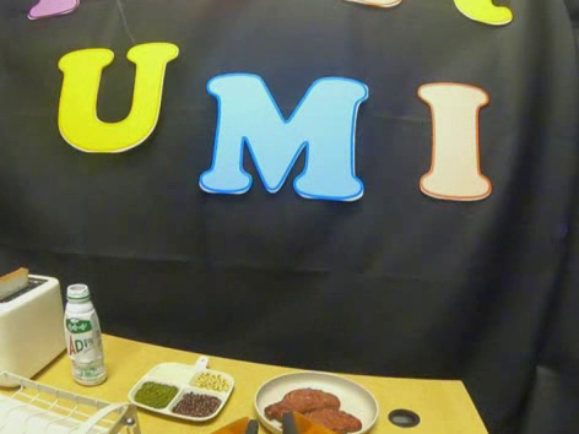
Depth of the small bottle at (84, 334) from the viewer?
0.548m
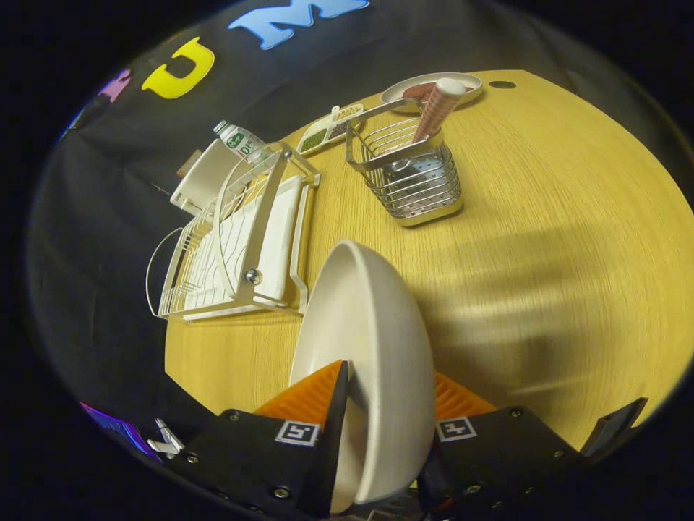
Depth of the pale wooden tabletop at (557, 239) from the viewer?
0.128m
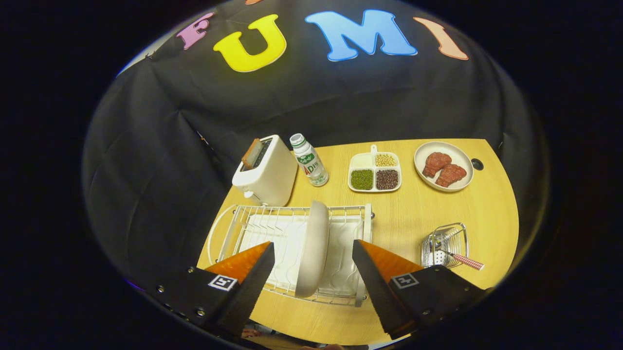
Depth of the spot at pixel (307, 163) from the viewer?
0.413m
